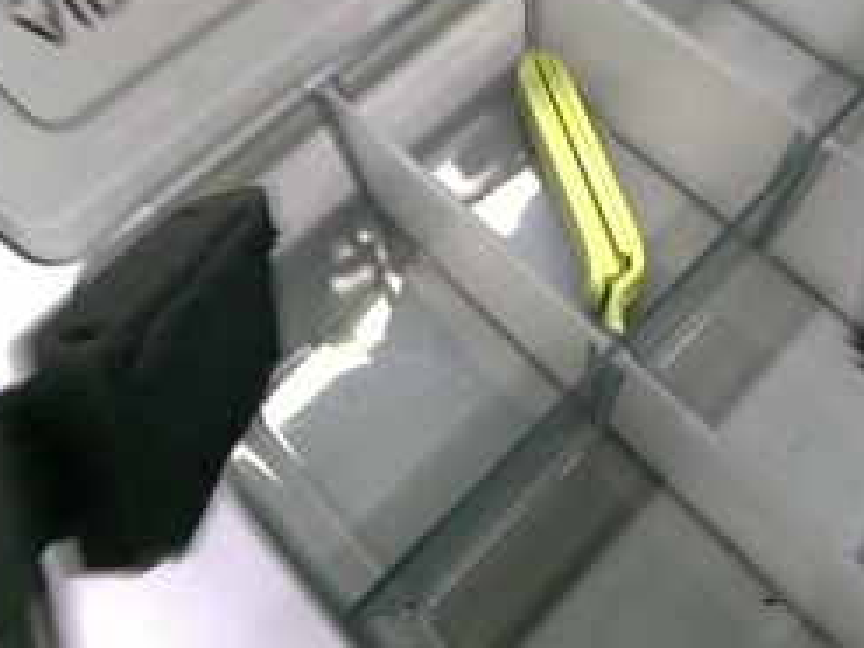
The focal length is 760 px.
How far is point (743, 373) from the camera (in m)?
0.143
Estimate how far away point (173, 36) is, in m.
0.184
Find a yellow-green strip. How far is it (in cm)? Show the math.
Pixel: (578, 180)
Endpoints: (555, 200), (614, 177)
Apparent size = sqrt((614 - 555)^2 + (200 - 177)^2) = 63 px
True size ≈ 1.2 cm
Depth = focal length * true size / apparent size = 760 * 1.2 / 63 = 14.5 cm
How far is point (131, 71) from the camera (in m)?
0.180
